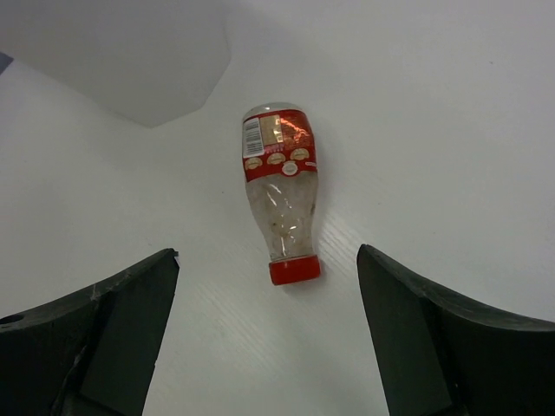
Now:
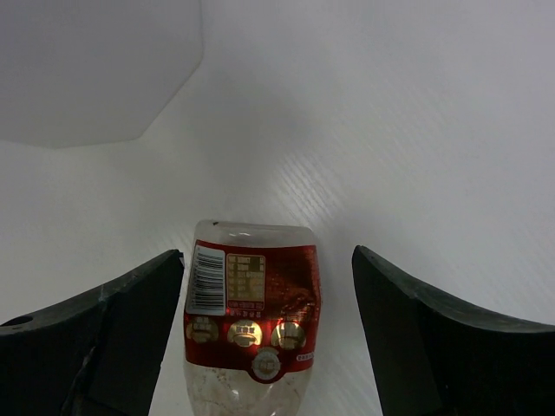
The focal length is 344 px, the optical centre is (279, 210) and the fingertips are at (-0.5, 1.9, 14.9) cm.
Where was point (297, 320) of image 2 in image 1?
[303, 146]
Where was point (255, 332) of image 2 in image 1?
[281, 156]
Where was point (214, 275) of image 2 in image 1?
[255, 132]
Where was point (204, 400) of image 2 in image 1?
[259, 198]
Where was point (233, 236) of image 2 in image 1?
[261, 110]
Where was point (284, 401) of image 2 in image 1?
[303, 186]
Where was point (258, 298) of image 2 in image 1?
[280, 141]
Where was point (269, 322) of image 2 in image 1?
[288, 151]
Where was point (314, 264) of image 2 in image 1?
[306, 120]
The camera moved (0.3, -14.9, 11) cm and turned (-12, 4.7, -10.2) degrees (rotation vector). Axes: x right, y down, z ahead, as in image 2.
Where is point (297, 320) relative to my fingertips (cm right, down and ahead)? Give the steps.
Same point in image 1: (303, 146)
Lens distortion: small
Without the rotation = (303, 146) rotated by (12, -4.7, 10.2) degrees = (294, 71)
Shift in y = 71 − 320 = -249 px
Pixels from centre = 71 − 210 = -139 px
Depth = (focal length × move down − pixels from centre × move ahead) ÷ shift = (344 × (-14.9) − (-139) × 11) ÷ (-249) = (-5125.6 − (-1529)) ÷ (-249) = -3596.6 ÷ (-249) = 14.4 cm
Right of the camera = (x − centre x) × depth ÷ focal length = (297 − 279) × 14.4 ÷ 344 = 0.8 cm
Down from the camera = (y − centre y) × depth ÷ focal length = (320 − 210) × 14.4 ÷ 344 = 4.6 cm
Offset = (right, down, depth) − fingertips = (0.8, 4.6, 14.4) − (-0.5, 1.9, 14.9) = (1.3, 2.7, -0.5) cm
Between the fingers? maybe
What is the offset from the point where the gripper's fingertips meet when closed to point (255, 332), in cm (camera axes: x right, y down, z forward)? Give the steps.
Same point in image 1: (281, 156)
Lens distortion: small
Without the rotation = (281, 156) rotated by (12, -4.7, 10.2) degrees = (269, 77)
Shift in y = 77 − 332 = -255 px
Pixels from centre = 77 − 210 = -133 px
Depth = (focal length × move down − pixels from centre × move ahead) ÷ shift = (344 × (-14.9) − (-133) × 11) ÷ (-255) = (-5125.6 − (-1463)) ÷ (-255) = -3662.6 ÷ (-255) = 14.4 cm
Right of the camera = (x − centre x) × depth ÷ focal length = (255 − 279) × 14.4 ÷ 344 = -1.0 cm
Down from the camera = (y − centre y) × depth ÷ focal length = (332 − 210) × 14.4 ÷ 344 = 5.1 cm
Offset = (right, down, depth) − fingertips = (-1.0, 5.1, 14.4) − (-0.5, 1.9, 14.9) = (-0.5, 3.2, -0.5) cm
Between the fingers? maybe
